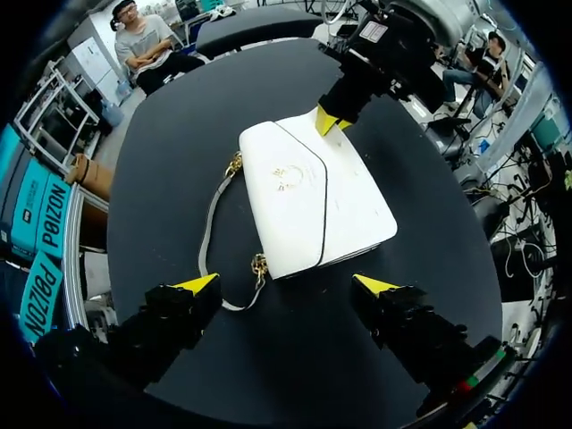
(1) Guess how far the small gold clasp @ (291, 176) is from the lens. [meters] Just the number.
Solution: 0.204
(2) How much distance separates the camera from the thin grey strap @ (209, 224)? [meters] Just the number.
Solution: 0.252
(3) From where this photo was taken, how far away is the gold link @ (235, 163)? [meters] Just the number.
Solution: 0.280
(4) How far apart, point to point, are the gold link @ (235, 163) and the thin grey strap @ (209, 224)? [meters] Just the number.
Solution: 0.102
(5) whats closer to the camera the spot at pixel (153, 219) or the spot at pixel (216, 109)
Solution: spot at pixel (153, 219)
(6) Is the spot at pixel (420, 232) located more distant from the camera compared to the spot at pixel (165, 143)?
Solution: no
